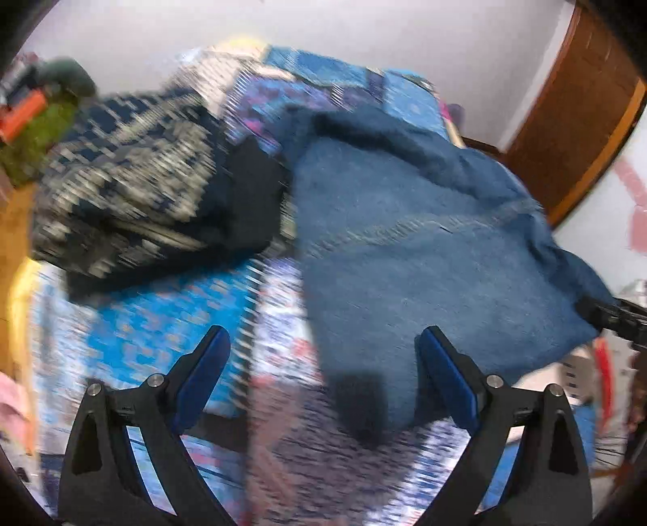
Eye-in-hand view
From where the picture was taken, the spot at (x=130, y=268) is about 0.17 m away.
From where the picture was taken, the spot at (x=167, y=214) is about 0.16 m away.
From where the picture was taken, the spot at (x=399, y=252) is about 0.16 m away.
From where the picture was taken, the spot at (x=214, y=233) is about 0.20 m away.
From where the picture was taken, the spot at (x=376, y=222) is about 0.18 m away.
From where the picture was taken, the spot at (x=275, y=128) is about 0.32 m away.
